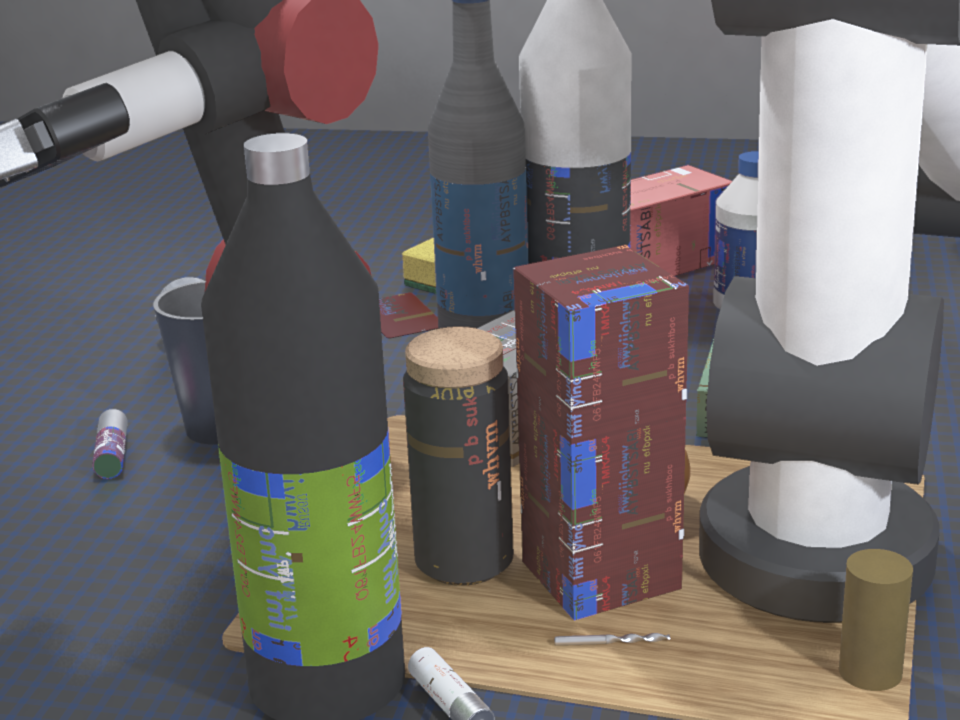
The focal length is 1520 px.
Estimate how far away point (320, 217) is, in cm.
73.3
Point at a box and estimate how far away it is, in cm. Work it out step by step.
Position in the image: (601, 427)
Edge pixels: (600, 250), (610, 609)
Apparent size = √((610 − 600)² + (609 − 250)²) = 359 px
Actual size ≈ 21.2 cm
Depth = focal length × actual size ÷ apparent size = 1520 × 21.2 ÷ 359 = 89.8 cm
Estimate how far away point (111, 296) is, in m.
1.393
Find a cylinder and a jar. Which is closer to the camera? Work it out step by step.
Cylinder: at (875, 619), depth ≈ 80.9 cm
Jar: at (459, 455), depth ≈ 89.0 cm
Depths: 80.9 < 89.0
Closer to the camera: cylinder
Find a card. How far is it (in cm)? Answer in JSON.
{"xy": [405, 316], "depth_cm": 132.4}
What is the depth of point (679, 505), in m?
0.896
